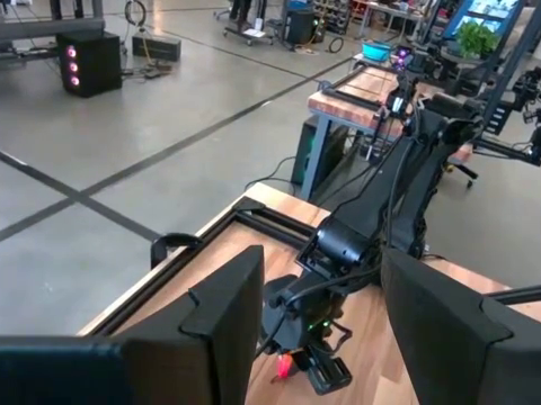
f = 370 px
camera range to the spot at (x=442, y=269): 82 cm.
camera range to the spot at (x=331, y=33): 630 cm.
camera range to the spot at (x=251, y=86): 431 cm.
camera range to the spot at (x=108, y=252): 188 cm.
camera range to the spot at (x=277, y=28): 587 cm.
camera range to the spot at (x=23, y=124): 280 cm.
